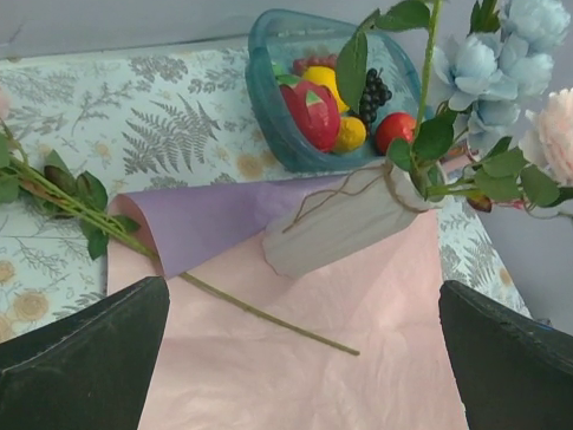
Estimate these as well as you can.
1. distance camera the surface at (31,318)
Approximately 42.1 cm.
2. Nearer to camera: the surface at (397,326), or the surface at (88,370)?
The surface at (88,370) sits closer.
3. Say the depth of the surface at (163,379).
Depth: 46.5 cm.
4. Find the real distance, not the image one, between the surface at (31,318) and the surface at (88,370).
Somewhere around 37.9 cm.
5. Which has more distance from the camera: the surface at (369,327) or the surface at (155,262)?
The surface at (369,327) sits farther back.
6. What's the depth to the surface at (31,236)?
About 44.7 cm from the camera.
